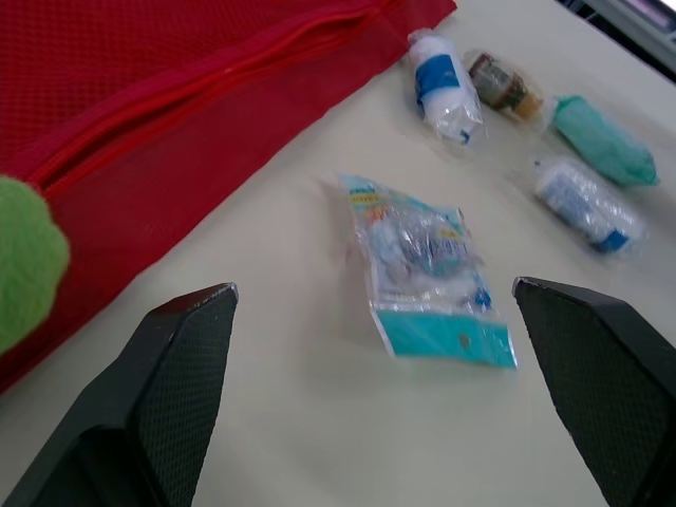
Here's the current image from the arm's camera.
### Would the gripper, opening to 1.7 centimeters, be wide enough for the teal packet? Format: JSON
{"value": false}

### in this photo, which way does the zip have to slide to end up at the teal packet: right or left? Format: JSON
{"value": "right"}

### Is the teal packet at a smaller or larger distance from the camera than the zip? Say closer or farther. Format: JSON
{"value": "farther"}

